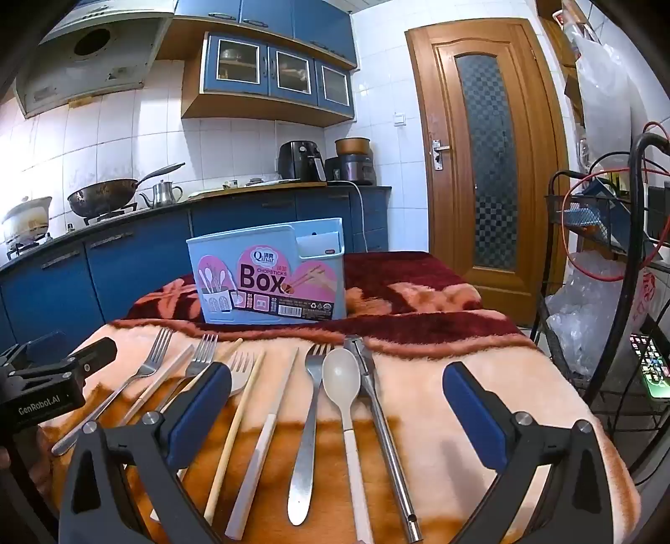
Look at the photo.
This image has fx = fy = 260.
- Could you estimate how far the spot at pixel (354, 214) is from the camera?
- 1367 millimetres
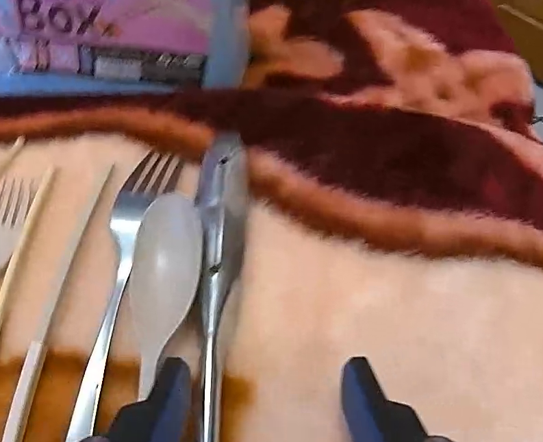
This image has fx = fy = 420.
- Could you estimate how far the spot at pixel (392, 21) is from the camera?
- 257 millimetres
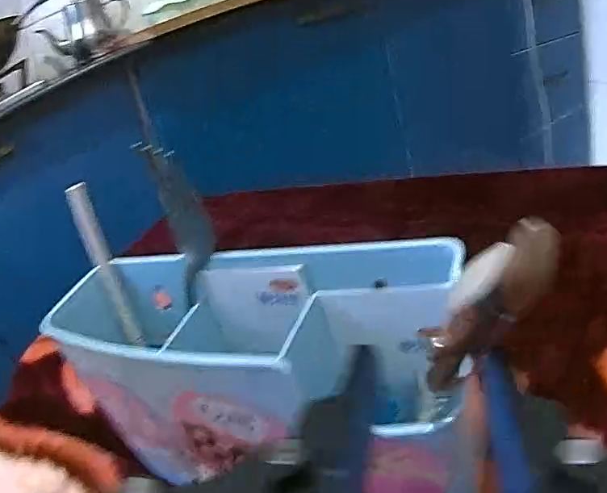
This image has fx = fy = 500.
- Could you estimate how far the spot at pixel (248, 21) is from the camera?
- 751 millimetres
